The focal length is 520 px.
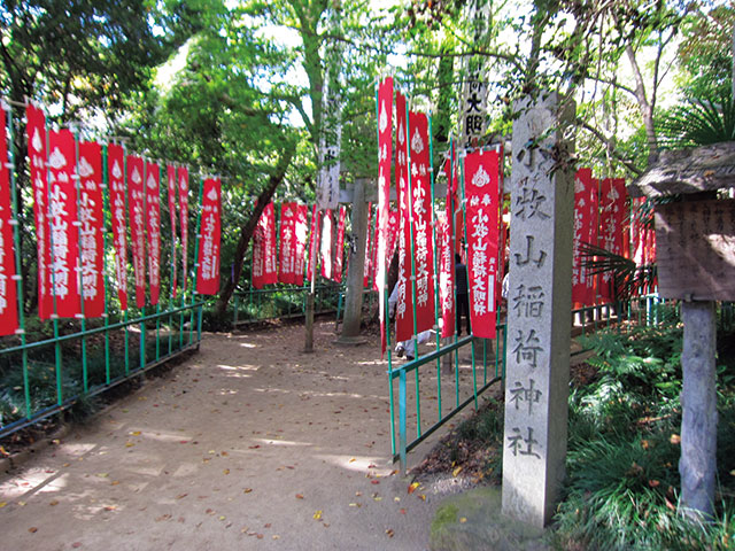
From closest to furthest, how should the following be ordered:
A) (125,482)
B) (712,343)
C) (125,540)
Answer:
(712,343) < (125,540) < (125,482)

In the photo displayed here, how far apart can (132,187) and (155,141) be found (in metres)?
3.71

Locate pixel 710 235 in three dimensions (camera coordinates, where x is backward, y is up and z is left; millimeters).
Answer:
(-2859, 218, -1887)

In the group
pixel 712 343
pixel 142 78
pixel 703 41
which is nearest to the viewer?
pixel 712 343

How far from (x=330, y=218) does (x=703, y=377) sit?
11.2m

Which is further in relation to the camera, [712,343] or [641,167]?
[641,167]

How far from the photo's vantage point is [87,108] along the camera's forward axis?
9469mm

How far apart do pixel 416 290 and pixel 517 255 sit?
4.72ft

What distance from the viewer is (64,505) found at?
4.23m

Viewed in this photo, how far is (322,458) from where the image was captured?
520 cm

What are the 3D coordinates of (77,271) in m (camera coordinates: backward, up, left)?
(-5.79, 0.04, 3.23)

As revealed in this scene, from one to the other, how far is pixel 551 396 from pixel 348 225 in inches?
688

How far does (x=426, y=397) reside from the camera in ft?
23.4

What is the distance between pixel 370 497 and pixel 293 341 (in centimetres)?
833

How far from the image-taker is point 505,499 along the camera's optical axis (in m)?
3.52

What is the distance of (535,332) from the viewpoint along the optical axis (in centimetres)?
339

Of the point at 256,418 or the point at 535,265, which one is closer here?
the point at 535,265

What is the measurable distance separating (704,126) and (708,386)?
159 centimetres

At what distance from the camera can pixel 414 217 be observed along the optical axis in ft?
15.7

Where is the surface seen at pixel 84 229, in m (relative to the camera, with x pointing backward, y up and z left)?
(-6.01, 0.54, 3.27)

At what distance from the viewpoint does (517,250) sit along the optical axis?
3.49 metres

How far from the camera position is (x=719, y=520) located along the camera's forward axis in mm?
2848

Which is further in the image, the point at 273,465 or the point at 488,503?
the point at 273,465
